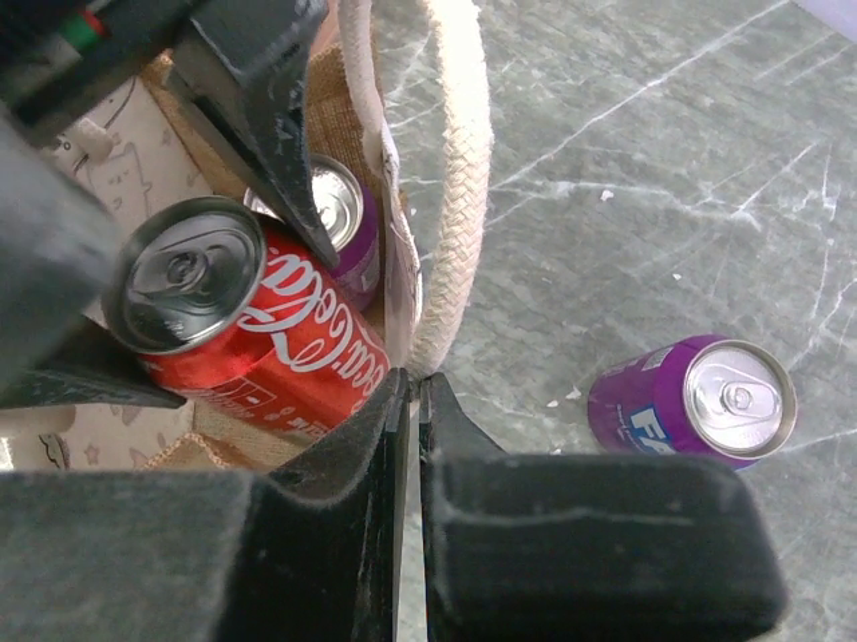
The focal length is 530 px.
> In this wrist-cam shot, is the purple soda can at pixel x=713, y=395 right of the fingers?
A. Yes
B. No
A
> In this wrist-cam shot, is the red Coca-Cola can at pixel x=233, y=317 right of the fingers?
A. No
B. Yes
A
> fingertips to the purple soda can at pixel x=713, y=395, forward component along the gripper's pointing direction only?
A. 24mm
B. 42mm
B
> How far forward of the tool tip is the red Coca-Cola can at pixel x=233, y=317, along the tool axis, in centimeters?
1.2cm
